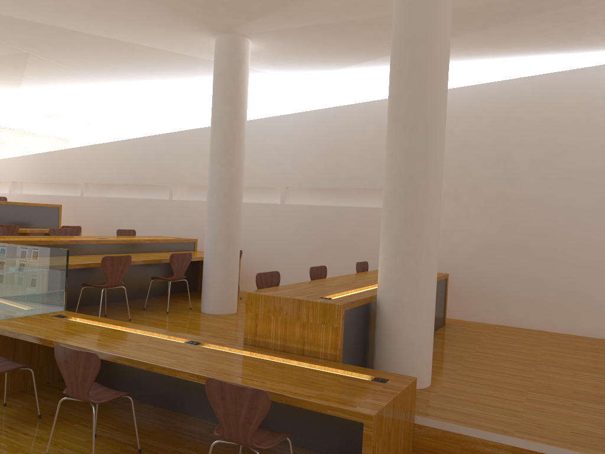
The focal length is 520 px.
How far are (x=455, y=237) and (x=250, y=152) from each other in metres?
3.40

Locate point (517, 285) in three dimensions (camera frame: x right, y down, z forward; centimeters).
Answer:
(260, 70, 633)

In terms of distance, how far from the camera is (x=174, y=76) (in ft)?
26.8

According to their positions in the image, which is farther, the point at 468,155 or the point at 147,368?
the point at 468,155

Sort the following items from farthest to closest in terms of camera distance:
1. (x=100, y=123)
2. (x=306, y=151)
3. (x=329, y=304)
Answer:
(x=100, y=123) → (x=306, y=151) → (x=329, y=304)

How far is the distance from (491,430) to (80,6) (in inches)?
226

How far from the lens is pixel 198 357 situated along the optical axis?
335 centimetres

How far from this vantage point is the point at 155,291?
7147 mm

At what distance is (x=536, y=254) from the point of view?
6.24m

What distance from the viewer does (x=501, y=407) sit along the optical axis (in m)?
3.42

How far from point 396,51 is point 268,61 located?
11.7 ft

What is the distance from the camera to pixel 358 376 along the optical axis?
320 cm

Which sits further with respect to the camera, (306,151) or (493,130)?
(306,151)

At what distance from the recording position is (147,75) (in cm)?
825

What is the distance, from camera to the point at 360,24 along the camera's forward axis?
18.0 feet

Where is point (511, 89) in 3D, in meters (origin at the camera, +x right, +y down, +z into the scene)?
(2.56, -1.68, 6.40)

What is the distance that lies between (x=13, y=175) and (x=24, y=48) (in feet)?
13.8

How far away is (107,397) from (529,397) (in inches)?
111

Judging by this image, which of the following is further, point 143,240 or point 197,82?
point 197,82

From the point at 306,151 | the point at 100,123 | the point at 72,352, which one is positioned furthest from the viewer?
the point at 100,123

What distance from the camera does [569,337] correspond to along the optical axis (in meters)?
5.90

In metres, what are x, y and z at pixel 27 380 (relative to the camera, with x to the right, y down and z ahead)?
(-2.27, 1.27, 4.33)

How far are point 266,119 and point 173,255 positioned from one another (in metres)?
2.96
